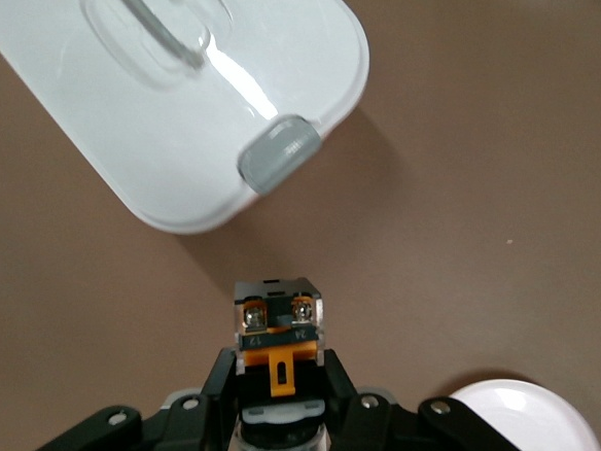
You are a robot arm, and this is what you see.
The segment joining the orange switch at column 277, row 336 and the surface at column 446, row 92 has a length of 16.0 inches.
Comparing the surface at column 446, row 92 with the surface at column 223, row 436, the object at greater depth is the surface at column 446, row 92.
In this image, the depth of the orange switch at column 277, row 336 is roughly 5.2 inches.
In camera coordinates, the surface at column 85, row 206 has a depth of 18.8 inches.
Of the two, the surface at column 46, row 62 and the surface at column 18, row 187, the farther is the surface at column 18, row 187.
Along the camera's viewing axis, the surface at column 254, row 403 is 5.1 inches out.
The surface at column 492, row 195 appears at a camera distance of 17.3 inches.
